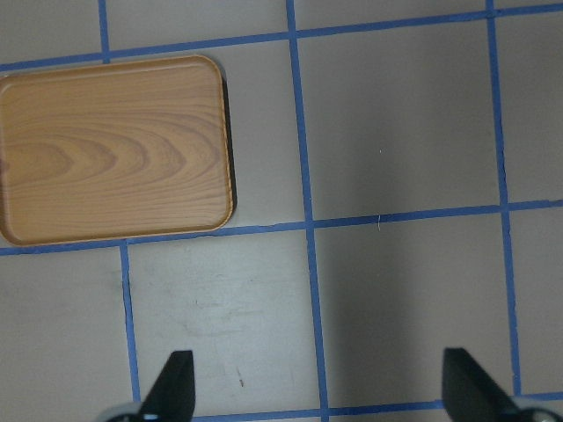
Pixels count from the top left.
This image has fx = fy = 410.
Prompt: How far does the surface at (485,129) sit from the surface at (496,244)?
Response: roughly 144 millimetres

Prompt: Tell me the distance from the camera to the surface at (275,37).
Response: roughly 515 millimetres

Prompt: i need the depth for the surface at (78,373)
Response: roughly 533 millimetres

